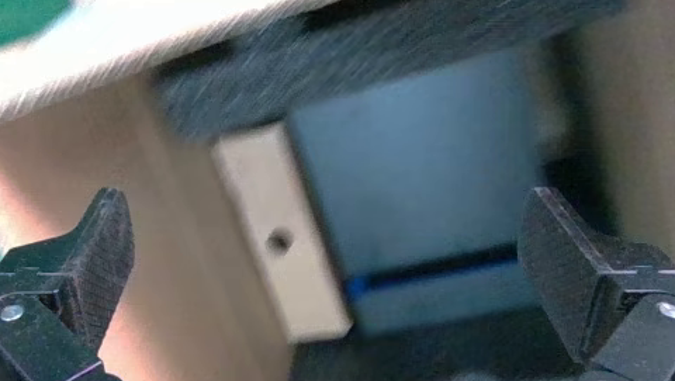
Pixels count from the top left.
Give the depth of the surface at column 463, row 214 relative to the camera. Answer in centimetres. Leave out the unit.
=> 46.6
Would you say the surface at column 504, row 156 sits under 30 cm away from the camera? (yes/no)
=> no
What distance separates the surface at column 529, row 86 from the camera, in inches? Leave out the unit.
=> 16.4
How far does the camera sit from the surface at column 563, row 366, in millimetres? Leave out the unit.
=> 406
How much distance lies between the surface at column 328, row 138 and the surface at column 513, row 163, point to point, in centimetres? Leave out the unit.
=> 13.2
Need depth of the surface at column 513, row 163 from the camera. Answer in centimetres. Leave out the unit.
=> 44.6
